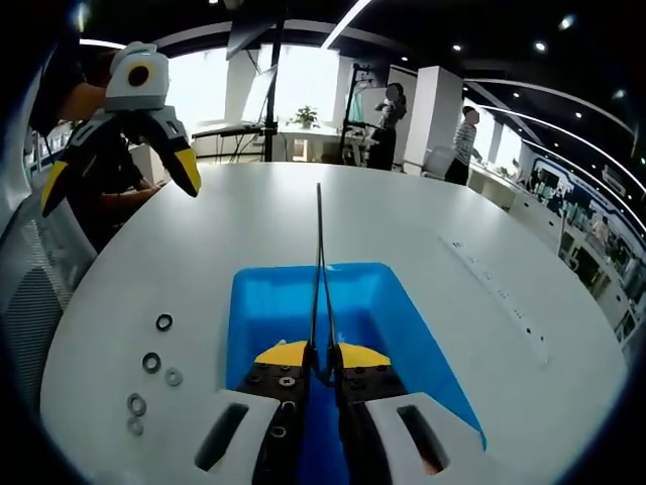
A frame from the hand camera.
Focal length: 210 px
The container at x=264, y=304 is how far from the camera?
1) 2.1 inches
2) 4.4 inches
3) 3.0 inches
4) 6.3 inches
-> 4
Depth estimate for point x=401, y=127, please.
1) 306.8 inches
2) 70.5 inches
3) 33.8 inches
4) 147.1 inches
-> 4
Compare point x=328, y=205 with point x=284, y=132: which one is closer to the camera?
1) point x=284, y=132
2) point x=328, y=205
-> 2
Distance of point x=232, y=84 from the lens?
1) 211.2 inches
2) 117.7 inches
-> 2
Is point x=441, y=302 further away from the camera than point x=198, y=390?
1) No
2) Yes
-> 2
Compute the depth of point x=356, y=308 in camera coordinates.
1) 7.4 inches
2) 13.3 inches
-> 1
